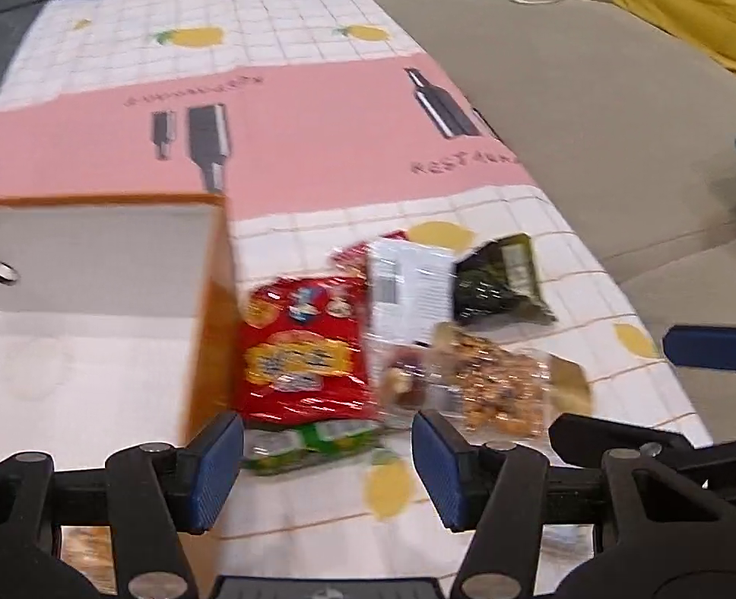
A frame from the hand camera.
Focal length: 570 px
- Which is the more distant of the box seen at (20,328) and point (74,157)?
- Point (74,157)
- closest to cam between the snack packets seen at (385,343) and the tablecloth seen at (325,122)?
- The snack packets
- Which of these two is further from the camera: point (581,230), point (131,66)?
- Point (131,66)
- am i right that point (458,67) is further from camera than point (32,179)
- Yes
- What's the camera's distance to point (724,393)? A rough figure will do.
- Roughly 40 centimetres
